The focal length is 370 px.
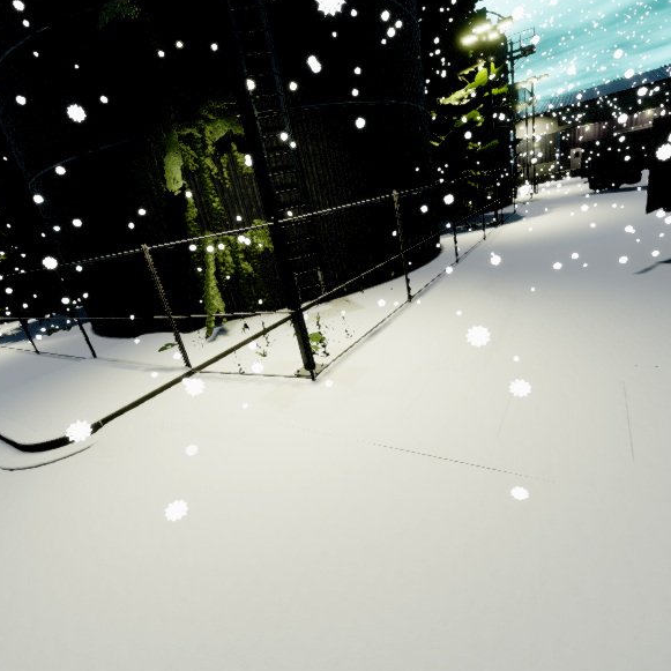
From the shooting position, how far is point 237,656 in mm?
3039

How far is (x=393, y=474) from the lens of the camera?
4.62 meters

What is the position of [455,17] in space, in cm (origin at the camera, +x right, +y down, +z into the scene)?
(684, -1806, 2102)

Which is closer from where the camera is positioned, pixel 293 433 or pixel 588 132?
pixel 293 433

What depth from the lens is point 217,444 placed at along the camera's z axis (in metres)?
6.11

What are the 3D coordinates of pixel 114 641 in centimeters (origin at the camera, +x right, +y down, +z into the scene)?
(-201, 279, 338)

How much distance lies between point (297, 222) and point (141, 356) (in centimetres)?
629

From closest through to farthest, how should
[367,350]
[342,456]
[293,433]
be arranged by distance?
[342,456], [293,433], [367,350]

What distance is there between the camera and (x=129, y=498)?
17.2 ft

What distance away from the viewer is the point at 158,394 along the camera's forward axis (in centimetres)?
830

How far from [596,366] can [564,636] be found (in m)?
4.49

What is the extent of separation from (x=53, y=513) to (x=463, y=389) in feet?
21.1

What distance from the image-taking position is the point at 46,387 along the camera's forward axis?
32.5 feet

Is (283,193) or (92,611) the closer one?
(92,611)

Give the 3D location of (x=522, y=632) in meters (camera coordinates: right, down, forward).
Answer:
(1.42, 2.26, 2.80)

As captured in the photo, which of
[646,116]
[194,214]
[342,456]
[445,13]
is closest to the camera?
[342,456]

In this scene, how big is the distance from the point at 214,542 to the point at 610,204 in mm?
26457

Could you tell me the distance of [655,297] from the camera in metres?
8.05

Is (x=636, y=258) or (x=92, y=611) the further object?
(x=636, y=258)

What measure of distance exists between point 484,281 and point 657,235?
697 cm

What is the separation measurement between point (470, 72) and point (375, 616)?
28.4m

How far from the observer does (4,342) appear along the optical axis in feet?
60.9

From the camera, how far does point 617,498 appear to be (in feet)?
12.0
